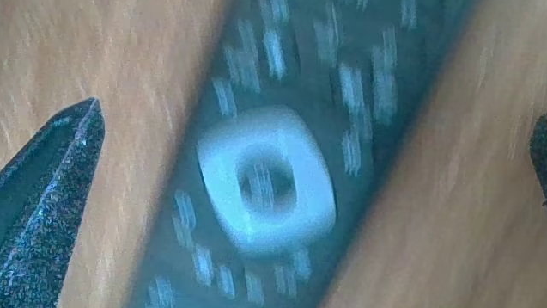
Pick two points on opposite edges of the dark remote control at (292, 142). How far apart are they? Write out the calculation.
Physical size ≈ 4.7 cm
Endpoints: (197, 103), (383, 179)
Apparent size = √((383 - 197)² + (179 - 103)²) = 201 px
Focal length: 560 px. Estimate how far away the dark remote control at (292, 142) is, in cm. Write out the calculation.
Depth = focal length × physical size / apparent size = 560 × 4.7 / 201 = 13.1 cm
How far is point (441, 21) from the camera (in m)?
0.117
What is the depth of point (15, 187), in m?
0.092
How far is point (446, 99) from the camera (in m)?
0.138
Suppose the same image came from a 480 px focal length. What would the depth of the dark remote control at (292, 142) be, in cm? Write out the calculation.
Depth = focal length × physical size / apparent size = 480 × 4.7 / 201 = 11.2 cm
